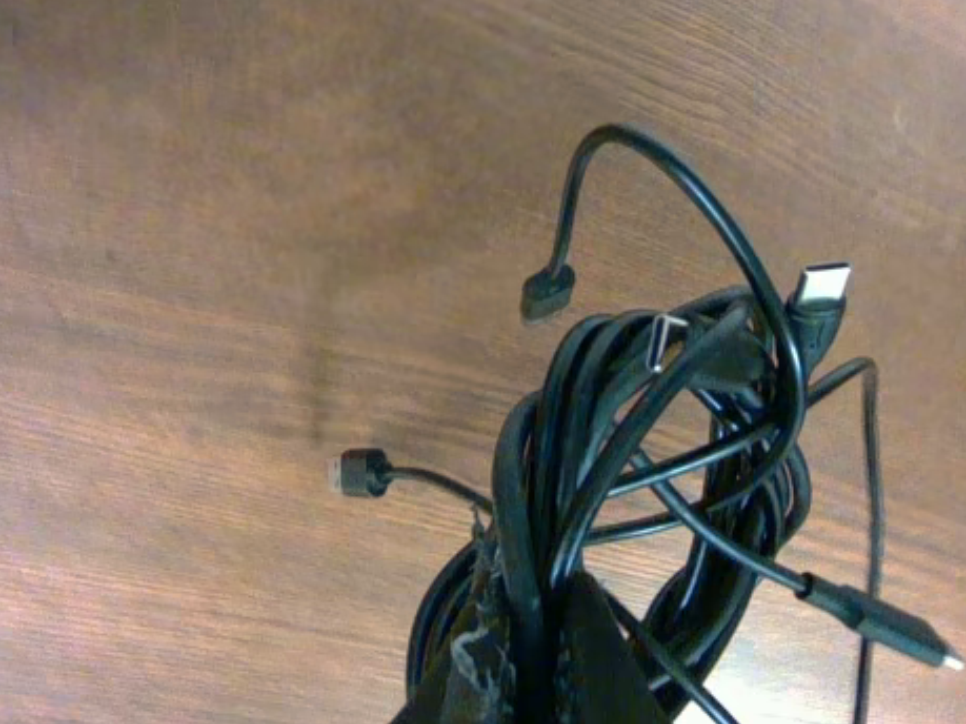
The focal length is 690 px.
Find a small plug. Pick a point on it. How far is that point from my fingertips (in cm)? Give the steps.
Where the fingertips would meet: pixel (545, 609), depth: about 9.5 cm
Small plug: pixel (356, 472), depth: about 24.3 cm
Forward = object depth - fingertip depth = 24.3 - 9.5 = 14.8 cm
Right of the fingertips: about -6.9 cm
Down from the fingertips: about 0.4 cm
Straight-line distance = sqrt(forward^2 + right^2 + down^2) = sqrt(14.8^2 + (-6.9)^2 + 0.4^2) = 16.3 cm
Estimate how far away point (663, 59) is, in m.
0.300
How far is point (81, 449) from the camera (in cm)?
21.7
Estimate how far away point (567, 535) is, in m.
0.090
